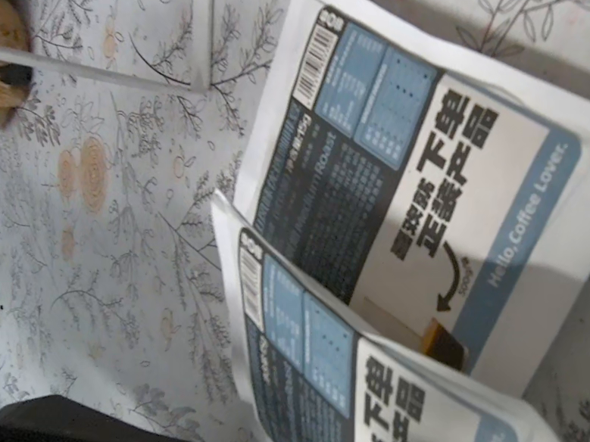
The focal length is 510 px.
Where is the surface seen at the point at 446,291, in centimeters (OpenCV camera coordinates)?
(3.7, 1.6, 12.0)

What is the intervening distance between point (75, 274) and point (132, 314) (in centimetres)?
7.8

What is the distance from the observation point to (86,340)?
339mm

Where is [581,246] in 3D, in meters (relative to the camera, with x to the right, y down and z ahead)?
(0.060, 0.005, 0.096)

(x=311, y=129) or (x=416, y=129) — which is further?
(x=311, y=129)

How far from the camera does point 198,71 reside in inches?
9.07

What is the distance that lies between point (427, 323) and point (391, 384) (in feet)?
0.078

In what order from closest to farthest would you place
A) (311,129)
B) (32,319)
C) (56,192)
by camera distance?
1. (311,129)
2. (56,192)
3. (32,319)

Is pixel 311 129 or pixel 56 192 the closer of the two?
pixel 311 129

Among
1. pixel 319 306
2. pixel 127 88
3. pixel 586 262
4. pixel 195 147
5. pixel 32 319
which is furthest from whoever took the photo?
pixel 32 319

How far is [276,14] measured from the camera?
0.192 meters

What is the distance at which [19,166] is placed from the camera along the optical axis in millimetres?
434

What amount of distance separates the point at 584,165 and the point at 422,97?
0.151 feet

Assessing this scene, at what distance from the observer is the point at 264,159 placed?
0.183 meters

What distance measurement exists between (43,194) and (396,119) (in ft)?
1.042

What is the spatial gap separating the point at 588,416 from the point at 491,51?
0.085 m

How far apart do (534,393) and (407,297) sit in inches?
1.54

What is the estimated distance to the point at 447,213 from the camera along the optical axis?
11.9 cm

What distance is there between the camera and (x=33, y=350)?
0.420 metres

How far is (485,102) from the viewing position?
0.112m

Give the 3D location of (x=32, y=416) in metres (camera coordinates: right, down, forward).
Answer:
(-0.086, 0.064, 0.207)

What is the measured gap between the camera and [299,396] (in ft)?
0.479

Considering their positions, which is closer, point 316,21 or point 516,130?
point 516,130
